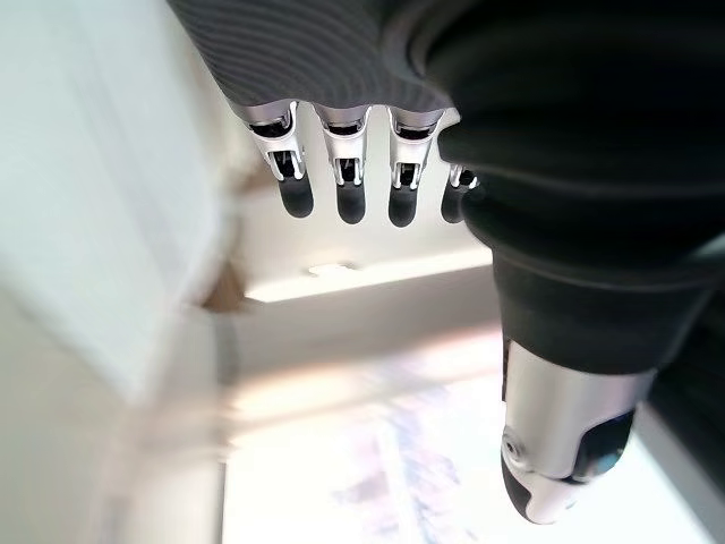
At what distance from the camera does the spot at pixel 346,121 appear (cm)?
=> About 13.9 centimetres from the camera.
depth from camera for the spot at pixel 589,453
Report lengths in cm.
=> 7.2 centimetres.
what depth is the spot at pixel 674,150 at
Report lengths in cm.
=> Close to 4.5 centimetres.
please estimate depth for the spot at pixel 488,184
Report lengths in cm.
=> About 6.3 centimetres from the camera.
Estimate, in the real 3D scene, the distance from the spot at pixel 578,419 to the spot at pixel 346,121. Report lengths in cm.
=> Best guess: 12.6 centimetres.
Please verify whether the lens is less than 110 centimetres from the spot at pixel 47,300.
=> Yes.
